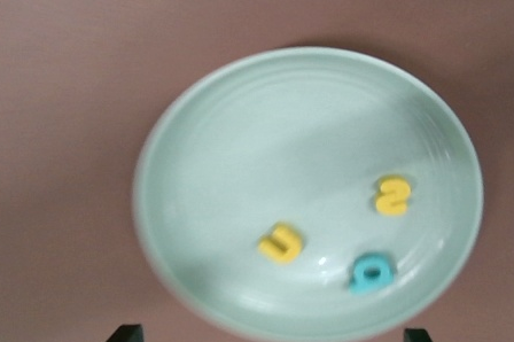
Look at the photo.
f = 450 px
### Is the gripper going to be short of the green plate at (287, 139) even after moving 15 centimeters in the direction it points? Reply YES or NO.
NO

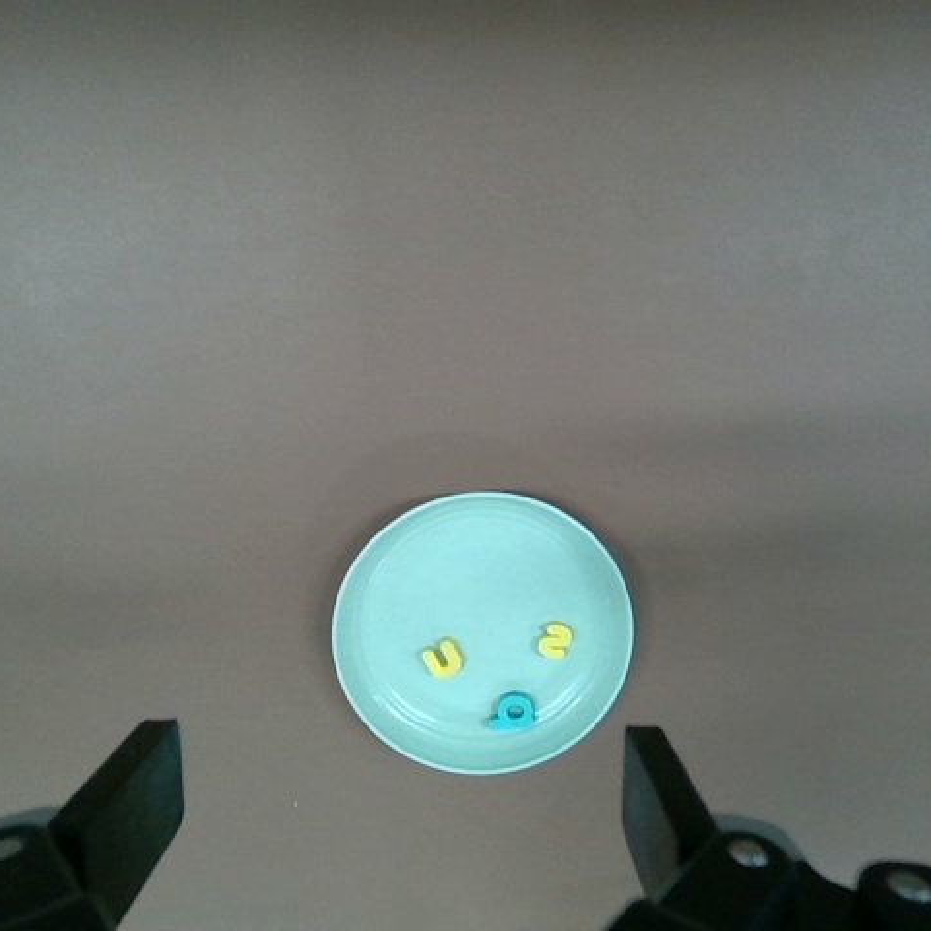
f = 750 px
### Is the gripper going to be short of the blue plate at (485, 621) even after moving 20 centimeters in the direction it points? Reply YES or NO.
YES

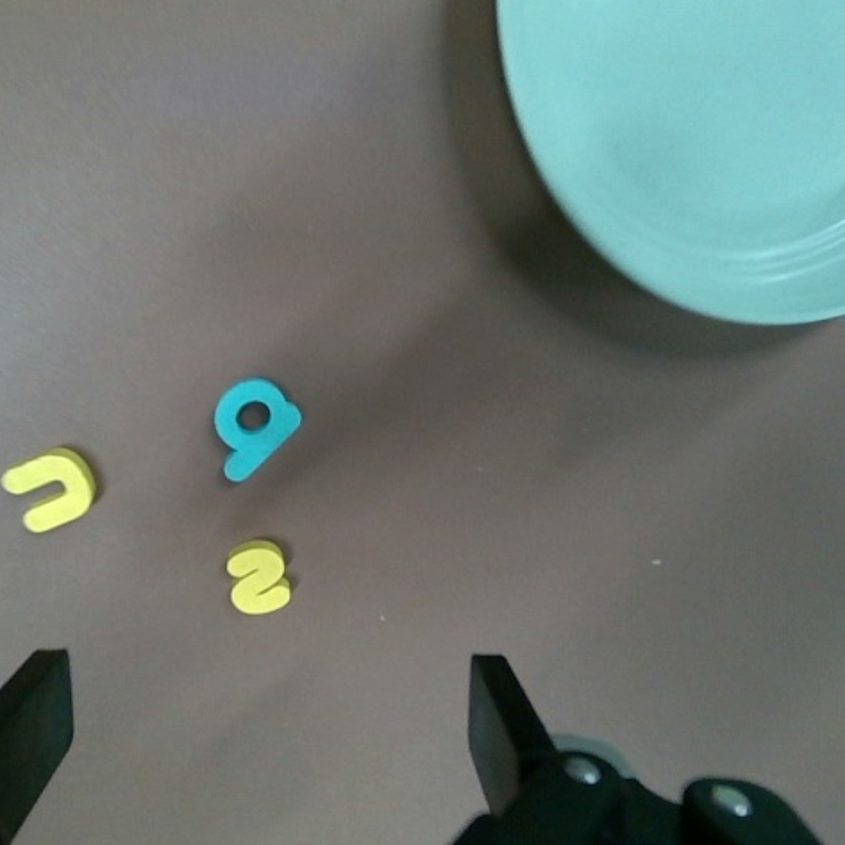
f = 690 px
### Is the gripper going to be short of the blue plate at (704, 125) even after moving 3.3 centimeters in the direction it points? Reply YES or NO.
YES

